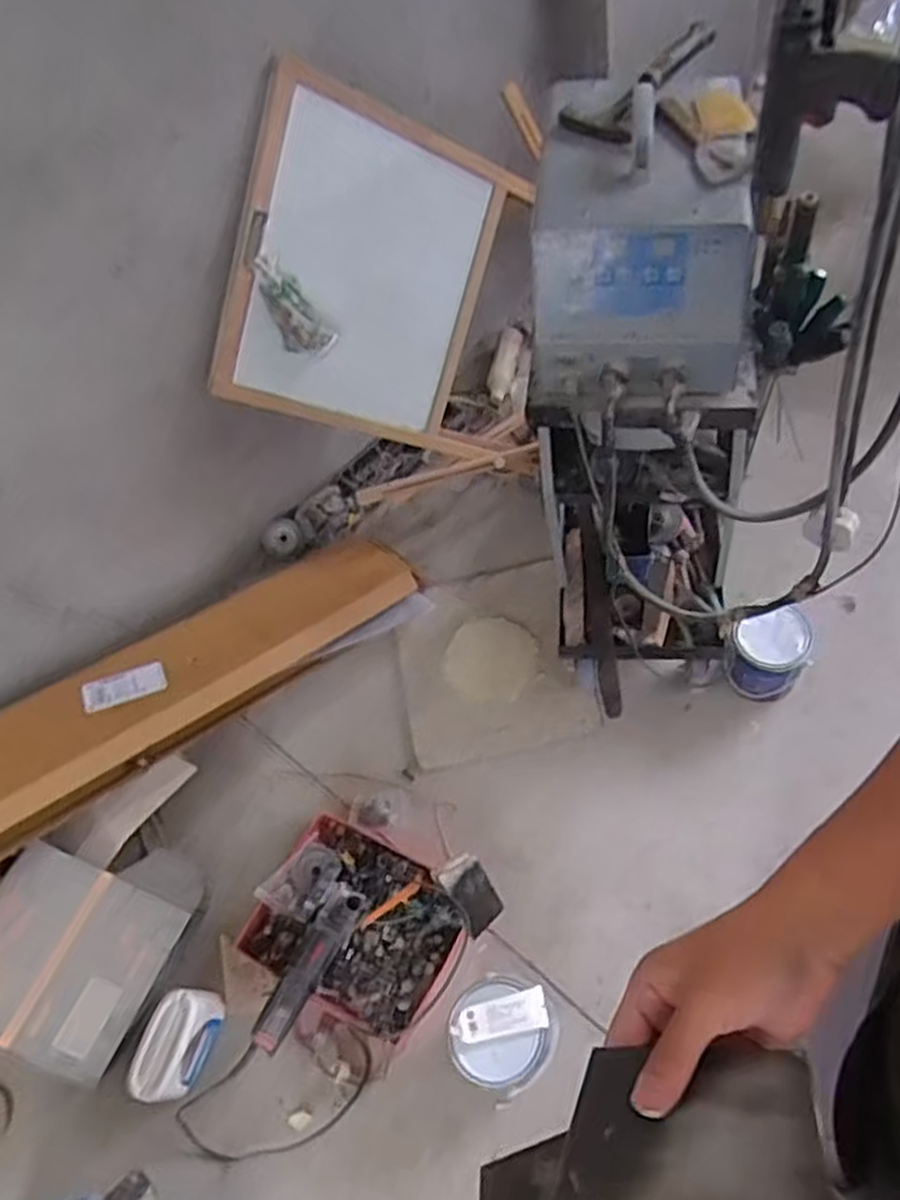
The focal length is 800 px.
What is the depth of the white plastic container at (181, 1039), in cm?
127.7
